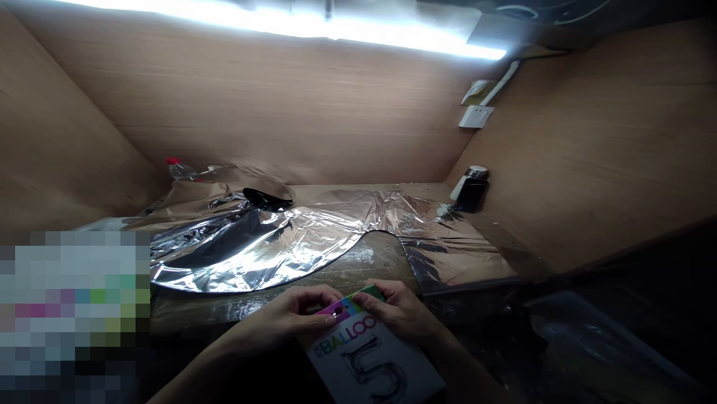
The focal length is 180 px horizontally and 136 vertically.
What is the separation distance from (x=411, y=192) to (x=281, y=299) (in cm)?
66.0

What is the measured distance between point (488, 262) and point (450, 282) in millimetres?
144

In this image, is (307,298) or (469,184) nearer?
(307,298)

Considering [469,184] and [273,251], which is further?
[469,184]

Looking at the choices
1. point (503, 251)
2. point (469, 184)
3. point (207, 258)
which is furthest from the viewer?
point (469, 184)

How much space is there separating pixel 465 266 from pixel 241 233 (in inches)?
23.89

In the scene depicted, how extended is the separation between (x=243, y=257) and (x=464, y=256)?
58.0 centimetres

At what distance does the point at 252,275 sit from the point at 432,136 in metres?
0.829

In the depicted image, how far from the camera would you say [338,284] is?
40.0 cm

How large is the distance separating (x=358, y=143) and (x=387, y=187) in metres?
0.279

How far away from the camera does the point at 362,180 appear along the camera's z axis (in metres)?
0.814

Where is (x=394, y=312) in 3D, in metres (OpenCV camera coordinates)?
(0.043, 0.203, 0.239)

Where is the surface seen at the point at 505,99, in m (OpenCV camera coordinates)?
(0.462, -0.435, 0.568)

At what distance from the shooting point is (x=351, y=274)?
42.4 cm

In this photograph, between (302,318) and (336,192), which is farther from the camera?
(336,192)

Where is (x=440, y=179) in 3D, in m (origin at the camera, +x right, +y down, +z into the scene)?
(0.399, -0.144, 0.900)

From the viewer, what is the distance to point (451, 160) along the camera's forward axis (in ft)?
2.652

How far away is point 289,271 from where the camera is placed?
41.4 cm

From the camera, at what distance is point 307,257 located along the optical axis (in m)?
0.452

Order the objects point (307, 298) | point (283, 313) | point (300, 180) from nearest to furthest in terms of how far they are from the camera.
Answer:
point (283, 313), point (307, 298), point (300, 180)

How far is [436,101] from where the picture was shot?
0.581 metres

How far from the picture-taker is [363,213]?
616mm

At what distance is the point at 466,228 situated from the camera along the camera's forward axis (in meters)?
0.600
